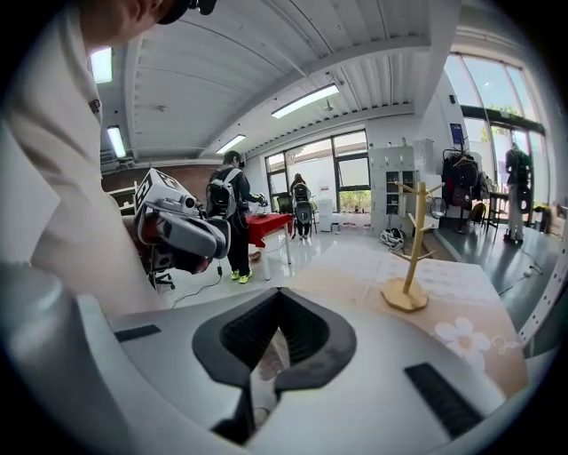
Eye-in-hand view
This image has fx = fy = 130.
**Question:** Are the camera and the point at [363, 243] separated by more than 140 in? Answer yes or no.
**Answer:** No.

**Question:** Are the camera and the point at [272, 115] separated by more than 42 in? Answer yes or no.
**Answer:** Yes.

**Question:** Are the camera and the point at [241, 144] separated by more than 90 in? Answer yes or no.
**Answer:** Yes.

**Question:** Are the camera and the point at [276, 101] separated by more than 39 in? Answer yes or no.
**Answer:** Yes.

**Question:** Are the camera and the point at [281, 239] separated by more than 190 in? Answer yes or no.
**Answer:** No.

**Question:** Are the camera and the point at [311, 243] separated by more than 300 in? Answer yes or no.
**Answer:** No.

